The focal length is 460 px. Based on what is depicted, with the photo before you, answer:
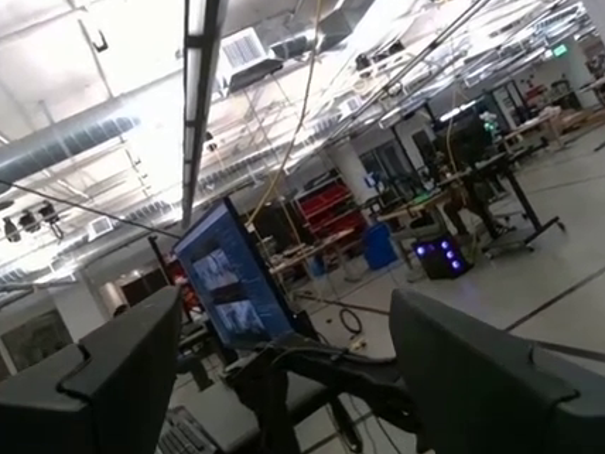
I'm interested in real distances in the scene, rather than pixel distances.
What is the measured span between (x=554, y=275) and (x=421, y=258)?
1731 millimetres

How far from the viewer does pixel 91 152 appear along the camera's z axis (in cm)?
406.0

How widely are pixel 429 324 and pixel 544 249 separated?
525.8 centimetres

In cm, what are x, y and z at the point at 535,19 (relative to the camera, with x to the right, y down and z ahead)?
(274.0, -248.0, 584.0)

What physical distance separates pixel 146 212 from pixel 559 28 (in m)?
5.392

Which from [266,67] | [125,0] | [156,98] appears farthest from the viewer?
[266,67]

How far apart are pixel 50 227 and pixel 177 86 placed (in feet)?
7.226

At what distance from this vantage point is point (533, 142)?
6160 mm

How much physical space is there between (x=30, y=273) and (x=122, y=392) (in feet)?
17.355

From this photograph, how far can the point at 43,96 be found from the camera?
3.309 metres

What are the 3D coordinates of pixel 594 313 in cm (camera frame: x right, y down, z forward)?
(188.1, 56.2, 323.9)

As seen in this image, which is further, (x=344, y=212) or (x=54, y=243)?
(x=344, y=212)

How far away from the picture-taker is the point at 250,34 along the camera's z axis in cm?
385.9

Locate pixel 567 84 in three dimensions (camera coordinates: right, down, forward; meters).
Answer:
(3.275, -1.786, 6.174)

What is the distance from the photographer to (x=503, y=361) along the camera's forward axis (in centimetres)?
7.2

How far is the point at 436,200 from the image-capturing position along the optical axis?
571.0cm

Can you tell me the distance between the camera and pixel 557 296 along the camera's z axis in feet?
12.128

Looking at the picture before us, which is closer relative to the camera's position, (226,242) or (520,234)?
(226,242)

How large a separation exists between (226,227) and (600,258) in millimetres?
3872

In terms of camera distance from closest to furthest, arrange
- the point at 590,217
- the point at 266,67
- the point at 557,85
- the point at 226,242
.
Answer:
the point at 226,242
the point at 266,67
the point at 590,217
the point at 557,85

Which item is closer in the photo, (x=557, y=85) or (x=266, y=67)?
(x=266, y=67)

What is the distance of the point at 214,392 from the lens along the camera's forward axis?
5.176 feet

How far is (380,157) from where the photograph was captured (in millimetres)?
5873
